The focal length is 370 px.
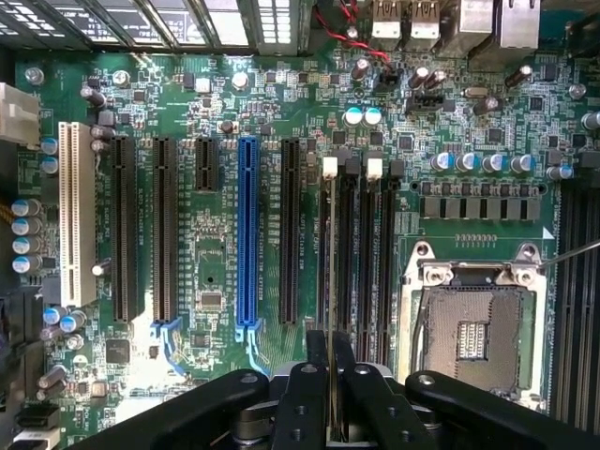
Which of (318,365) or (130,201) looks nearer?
(318,365)

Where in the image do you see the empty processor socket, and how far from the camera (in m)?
[473, 333], 0.189 m

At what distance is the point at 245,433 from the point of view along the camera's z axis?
0.307 ft

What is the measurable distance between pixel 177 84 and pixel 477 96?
0.492 feet

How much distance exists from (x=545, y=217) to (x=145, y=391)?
8.85 inches

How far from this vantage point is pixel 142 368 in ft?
0.617

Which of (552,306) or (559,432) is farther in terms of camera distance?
(552,306)

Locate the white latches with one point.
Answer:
(329, 168)

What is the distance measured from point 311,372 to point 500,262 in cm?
13.0

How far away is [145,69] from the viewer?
18.1 centimetres

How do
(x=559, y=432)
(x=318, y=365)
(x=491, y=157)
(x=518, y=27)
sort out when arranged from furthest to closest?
(x=491, y=157)
(x=518, y=27)
(x=318, y=365)
(x=559, y=432)

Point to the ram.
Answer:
(333, 280)

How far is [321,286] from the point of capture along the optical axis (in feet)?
0.615

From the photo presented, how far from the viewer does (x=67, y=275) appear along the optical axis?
17.0 centimetres

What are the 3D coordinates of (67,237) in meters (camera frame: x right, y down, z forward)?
(-0.107, 0.004, 0.169)

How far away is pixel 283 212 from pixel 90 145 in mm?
97

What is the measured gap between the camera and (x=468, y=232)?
18.8 cm

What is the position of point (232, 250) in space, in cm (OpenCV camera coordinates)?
(-3.4, 1.1, 18.7)

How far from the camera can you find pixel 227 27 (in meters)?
0.159

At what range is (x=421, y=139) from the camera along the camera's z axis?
185 millimetres
